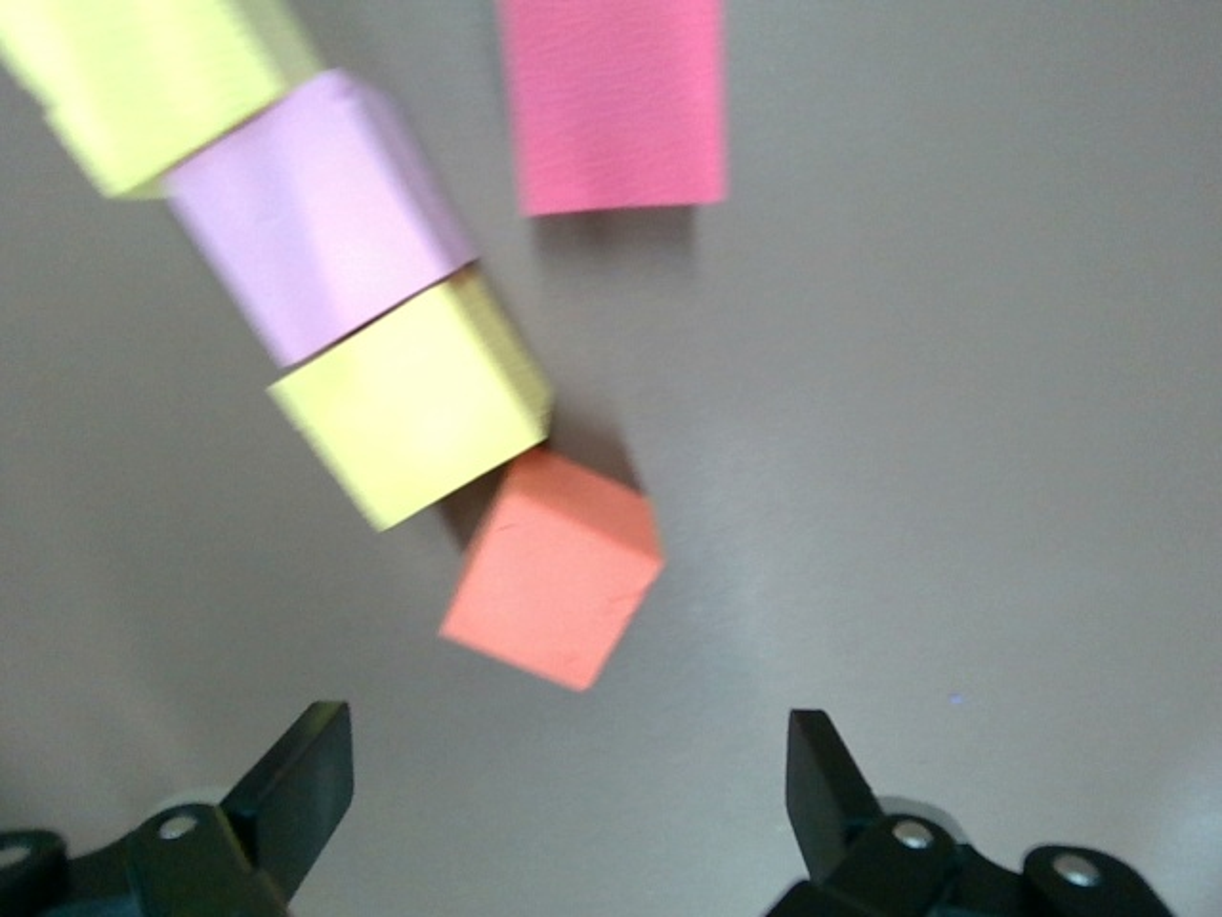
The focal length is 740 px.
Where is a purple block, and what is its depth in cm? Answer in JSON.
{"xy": [316, 209], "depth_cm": 21.6}
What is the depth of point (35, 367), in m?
0.286
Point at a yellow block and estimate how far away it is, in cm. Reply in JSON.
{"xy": [426, 400], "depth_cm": 23.8}
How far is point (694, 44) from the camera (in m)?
0.206
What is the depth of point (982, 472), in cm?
32.2
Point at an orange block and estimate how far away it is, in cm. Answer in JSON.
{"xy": [566, 553], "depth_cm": 26.1}
